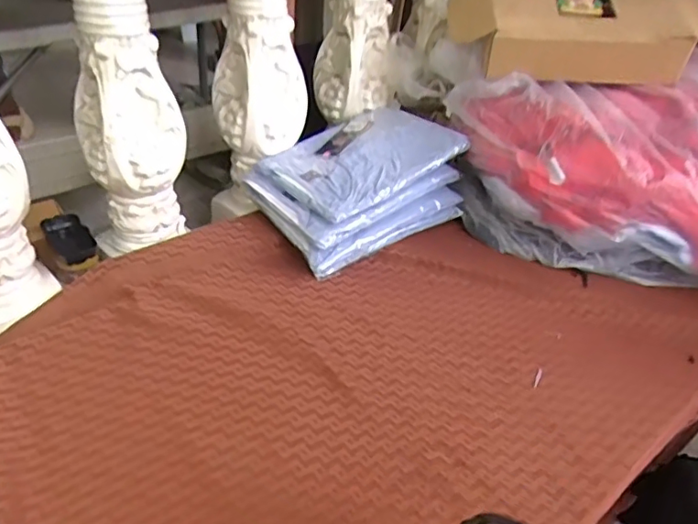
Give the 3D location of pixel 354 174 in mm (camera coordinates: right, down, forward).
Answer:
(7, -124, 811)

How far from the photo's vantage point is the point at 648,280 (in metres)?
0.83

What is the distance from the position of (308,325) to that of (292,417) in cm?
13.8

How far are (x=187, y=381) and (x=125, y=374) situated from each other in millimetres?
68

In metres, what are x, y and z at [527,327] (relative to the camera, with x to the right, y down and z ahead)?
(0.237, 0.087, 0.757)

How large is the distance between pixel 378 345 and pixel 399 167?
26.7 centimetres

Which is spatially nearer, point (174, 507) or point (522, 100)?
point (174, 507)

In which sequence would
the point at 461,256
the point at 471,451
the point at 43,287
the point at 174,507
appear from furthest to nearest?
the point at 461,256 → the point at 43,287 → the point at 471,451 → the point at 174,507

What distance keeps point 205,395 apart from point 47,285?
0.996ft

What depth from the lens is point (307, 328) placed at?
0.71 meters

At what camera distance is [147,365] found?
643 mm

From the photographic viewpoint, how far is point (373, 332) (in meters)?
0.72

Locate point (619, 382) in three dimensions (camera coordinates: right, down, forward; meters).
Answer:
(0.320, 0.142, 0.674)

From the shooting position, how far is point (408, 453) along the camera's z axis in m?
0.58

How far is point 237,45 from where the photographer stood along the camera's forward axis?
2.678 ft

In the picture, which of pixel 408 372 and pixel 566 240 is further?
pixel 566 240

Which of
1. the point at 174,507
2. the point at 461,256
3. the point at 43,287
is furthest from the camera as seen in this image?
the point at 461,256

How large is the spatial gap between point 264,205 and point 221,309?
186mm

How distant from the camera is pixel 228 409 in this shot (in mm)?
608

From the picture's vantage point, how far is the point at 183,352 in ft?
2.18

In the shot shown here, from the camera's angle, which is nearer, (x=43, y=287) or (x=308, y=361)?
(x=308, y=361)

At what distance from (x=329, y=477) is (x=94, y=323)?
0.35 meters

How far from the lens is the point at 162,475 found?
53.5 cm
